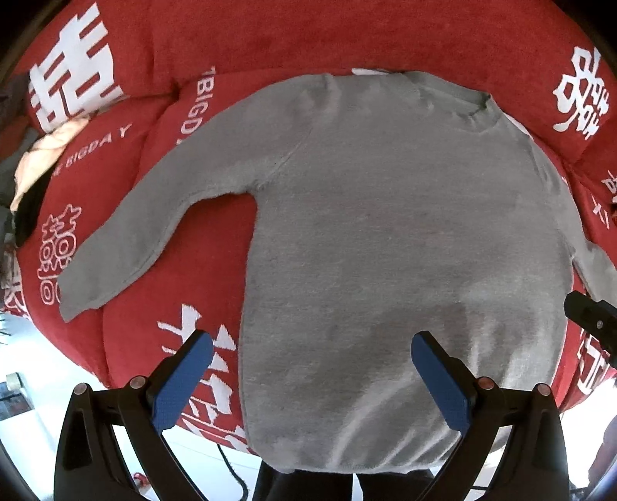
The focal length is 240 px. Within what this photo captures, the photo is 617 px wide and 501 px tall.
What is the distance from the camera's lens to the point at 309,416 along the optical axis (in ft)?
0.563

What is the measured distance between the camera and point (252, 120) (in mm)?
216

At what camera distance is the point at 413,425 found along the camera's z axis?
15.8 centimetres

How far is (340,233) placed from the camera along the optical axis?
0.636 ft

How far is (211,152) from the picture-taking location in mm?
210

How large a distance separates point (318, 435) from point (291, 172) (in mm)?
236

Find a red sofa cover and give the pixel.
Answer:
[278,42]

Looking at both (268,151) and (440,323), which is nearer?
(440,323)

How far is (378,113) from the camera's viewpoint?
0.698 feet

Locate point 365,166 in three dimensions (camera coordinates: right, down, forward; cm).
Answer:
(5.1, -8.8, 20.2)

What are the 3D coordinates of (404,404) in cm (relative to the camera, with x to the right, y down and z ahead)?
(8.0, 12.0, 16.4)

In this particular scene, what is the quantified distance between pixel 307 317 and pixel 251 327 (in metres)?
0.047

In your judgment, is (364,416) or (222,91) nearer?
(364,416)

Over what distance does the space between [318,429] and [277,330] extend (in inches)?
3.83

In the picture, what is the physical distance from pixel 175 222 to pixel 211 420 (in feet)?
0.684

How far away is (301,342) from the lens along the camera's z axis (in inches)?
7.20

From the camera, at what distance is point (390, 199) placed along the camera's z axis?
197 millimetres

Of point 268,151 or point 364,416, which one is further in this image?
point 268,151

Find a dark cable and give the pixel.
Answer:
(242, 484)
